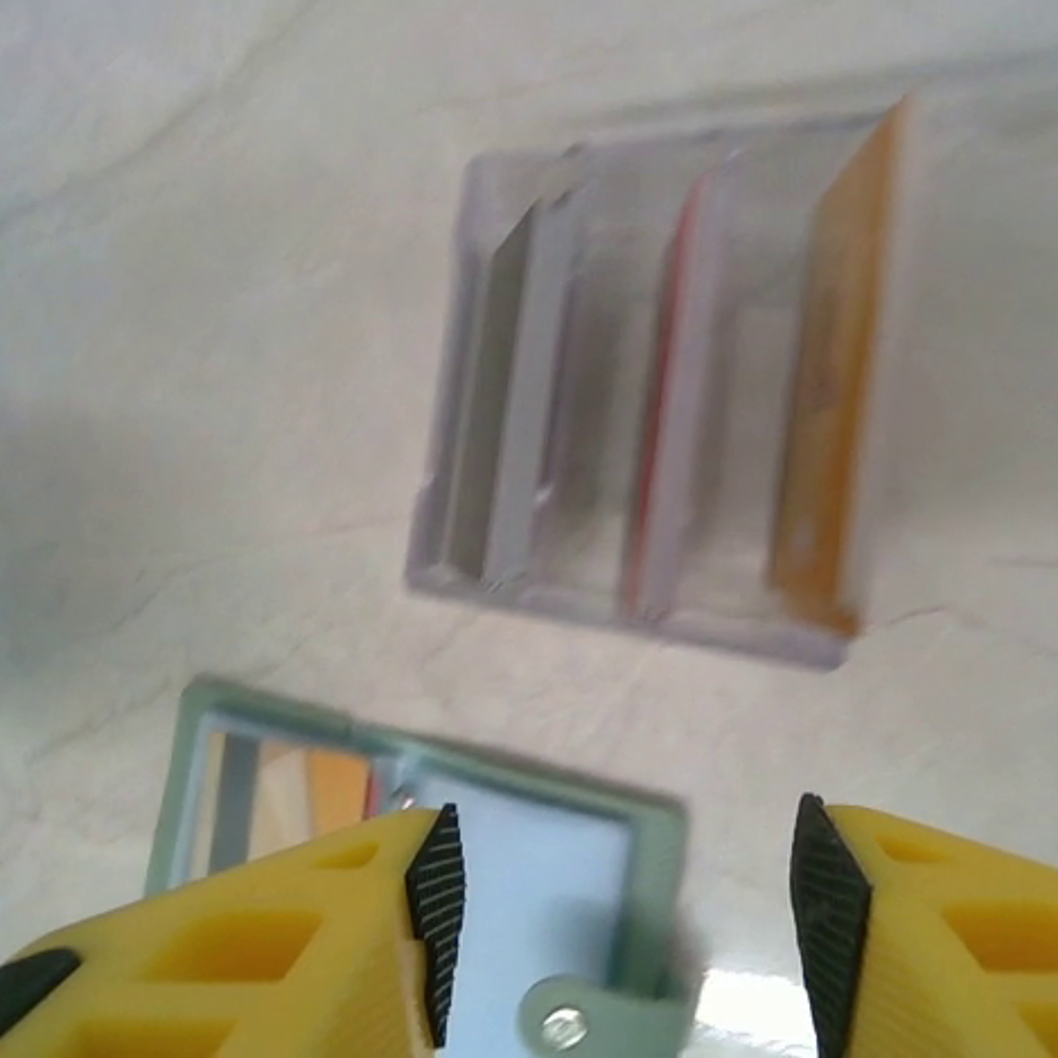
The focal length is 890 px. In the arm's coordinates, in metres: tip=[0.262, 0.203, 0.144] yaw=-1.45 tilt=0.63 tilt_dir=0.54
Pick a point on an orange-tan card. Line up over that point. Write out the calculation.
Orange-tan card: at (840, 357)
Where the gripper would land: (778, 717)
Offset right in the picture ≈ 0.021 m
Offset up in the picture ≈ 0.074 m
Picture right, in the arm's axes = (cos(yaw), sin(yaw)) = (cos(-1.45), sin(-1.45)) = (0.121, -0.993)
Picture up, in the arm's axes = (-sin(yaw), cos(yaw)) = (0.993, 0.121)
Move = offset right × picture right + offset up × picture up = 0.021 × (0.121, -0.993) + 0.074 × (0.993, 0.121) = (0.076, -0.012) m
Goal = tip + move = (0.262, 0.203) + (0.076, -0.012) = (0.338, 0.191) m
Distance to move = √(0.076² + (-0.012)²) = 0.077 m
Lined up before the move (within 0.02 m)? 0.077 ≥ 0.02, so no
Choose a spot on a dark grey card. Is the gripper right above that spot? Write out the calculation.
Dark grey card: at (522, 393)
Where the gripper would land: (778, 717)
Offset right in the picture ≈ -0.047 m
Offset up in the picture ≈ 0.073 m
Picture right, in the arm's axes = (cos(yaw), sin(yaw)) = (cos(-1.45), sin(-1.45)) = (0.121, -0.993)
Picture up, in the arm's axes = (-sin(yaw), cos(yaw)) = (0.993, 0.121)
Move = offset right × picture right + offset up × picture up = -0.047 × (0.121, -0.993) + 0.073 × (0.993, 0.121) = (0.067, 0.056) m
Goal = tip + move = (0.262, 0.203) + (0.067, 0.056) = (0.329, 0.259) m
Distance to move = √(0.067² + 0.056²) = 0.087 m
Lined up (within 0.02 m)? 0.087 ≥ 0.02, so no
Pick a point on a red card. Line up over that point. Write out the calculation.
Red card: at (677, 407)
Where the gripper would land: (778, 717)
Offset right in the picture ≈ -0.011 m
Offset up in the picture ≈ 0.067 m
Picture right, in the arm's axes = (cos(yaw), sin(yaw)) = (cos(-1.45), sin(-1.45)) = (0.121, -0.993)
Picture up, in the arm's axes = (-sin(yaw), cos(yaw)) = (0.993, 0.121)
Move = offset right × picture right + offset up × picture up = -0.011 × (0.121, -0.993) + 0.067 × (0.993, 0.121) = (0.065, 0.019) m
Goal = tip + move = (0.262, 0.203) + (0.065, 0.019) = (0.327, 0.222) m
Distance to move = √(0.065² + 0.019²) = 0.068 m
Lined up before the move (within 0.02 m)? 0.068 ≥ 0.02, so no
